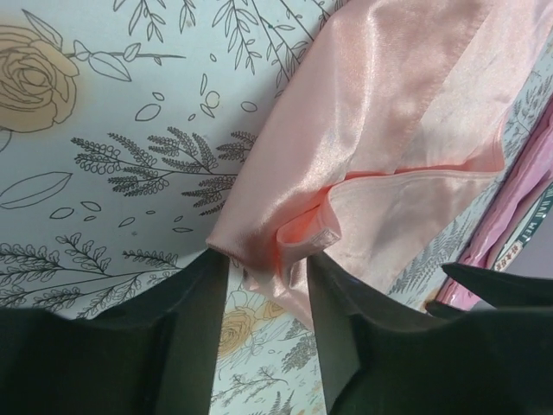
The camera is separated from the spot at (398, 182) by 22.2 cm.
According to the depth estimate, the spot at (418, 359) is 4.4 cm from the camera.
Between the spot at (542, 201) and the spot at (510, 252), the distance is 10.4 cm.
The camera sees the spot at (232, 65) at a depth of 11.8 cm.
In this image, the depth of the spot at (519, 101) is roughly 31.3 cm.
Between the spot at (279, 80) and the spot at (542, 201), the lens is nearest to the spot at (279, 80).
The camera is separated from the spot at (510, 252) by 60.2 cm.
